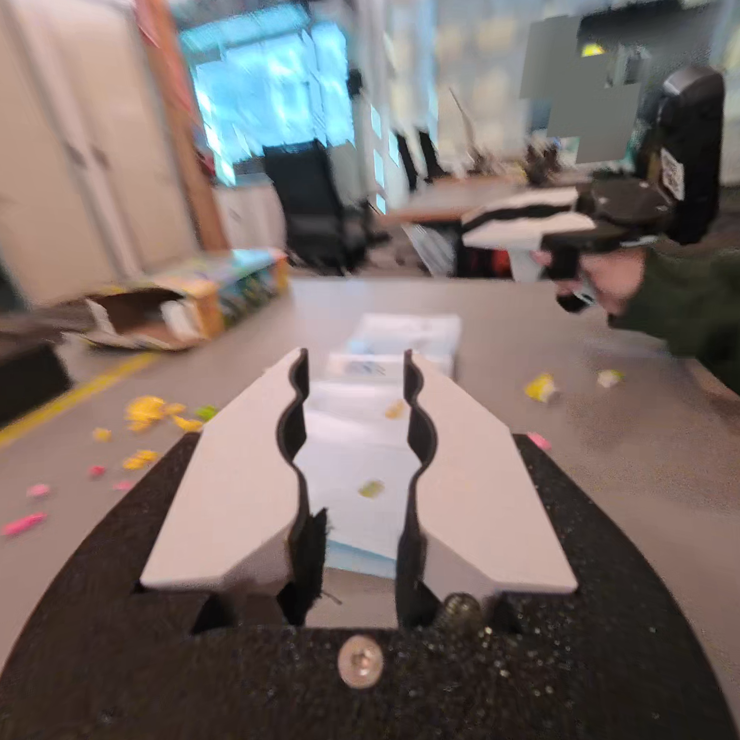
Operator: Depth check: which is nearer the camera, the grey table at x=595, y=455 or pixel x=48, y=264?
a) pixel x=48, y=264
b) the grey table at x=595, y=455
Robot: b) the grey table at x=595, y=455
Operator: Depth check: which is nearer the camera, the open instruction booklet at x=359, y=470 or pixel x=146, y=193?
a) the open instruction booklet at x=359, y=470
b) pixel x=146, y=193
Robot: a) the open instruction booklet at x=359, y=470
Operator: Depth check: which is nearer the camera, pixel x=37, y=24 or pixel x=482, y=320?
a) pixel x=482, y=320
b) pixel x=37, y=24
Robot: a) pixel x=482, y=320
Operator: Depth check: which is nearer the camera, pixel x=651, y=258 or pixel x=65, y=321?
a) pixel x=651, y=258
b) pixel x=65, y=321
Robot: a) pixel x=651, y=258
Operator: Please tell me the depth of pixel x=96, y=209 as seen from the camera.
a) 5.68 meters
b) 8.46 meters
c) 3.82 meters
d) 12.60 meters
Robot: c) 3.82 meters
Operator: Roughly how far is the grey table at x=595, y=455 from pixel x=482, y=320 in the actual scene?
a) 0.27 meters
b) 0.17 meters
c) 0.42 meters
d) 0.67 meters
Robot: a) 0.27 meters
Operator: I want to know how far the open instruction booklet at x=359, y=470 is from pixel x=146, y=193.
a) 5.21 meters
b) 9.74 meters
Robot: a) 5.21 meters
